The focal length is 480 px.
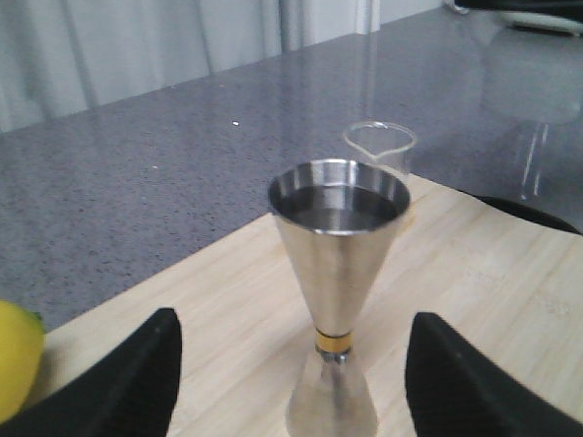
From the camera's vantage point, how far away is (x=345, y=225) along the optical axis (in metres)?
0.17

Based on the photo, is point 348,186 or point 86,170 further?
point 86,170

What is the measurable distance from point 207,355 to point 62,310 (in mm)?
112

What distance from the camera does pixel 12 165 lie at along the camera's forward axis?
1.534 feet

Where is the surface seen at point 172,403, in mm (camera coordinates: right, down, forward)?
(-26, 41, 111)

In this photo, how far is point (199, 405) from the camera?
0.749 ft

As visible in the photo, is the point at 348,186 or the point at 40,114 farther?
the point at 40,114

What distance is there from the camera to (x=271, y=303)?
0.28 m

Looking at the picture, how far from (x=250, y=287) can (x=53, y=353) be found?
4.26 inches

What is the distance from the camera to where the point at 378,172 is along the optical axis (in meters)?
0.17

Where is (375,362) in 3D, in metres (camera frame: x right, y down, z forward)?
(0.043, 0.073, 0.249)

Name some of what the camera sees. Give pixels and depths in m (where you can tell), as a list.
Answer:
- jigger (337, 275): 0.155 m
- beaker (381, 148)

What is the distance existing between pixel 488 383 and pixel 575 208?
1.234 feet

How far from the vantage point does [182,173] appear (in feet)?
1.49

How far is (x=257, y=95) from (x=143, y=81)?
154 mm

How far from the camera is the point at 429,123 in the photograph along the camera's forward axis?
55.4 centimetres

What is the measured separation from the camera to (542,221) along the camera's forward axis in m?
0.36

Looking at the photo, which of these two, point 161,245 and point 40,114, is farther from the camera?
point 40,114
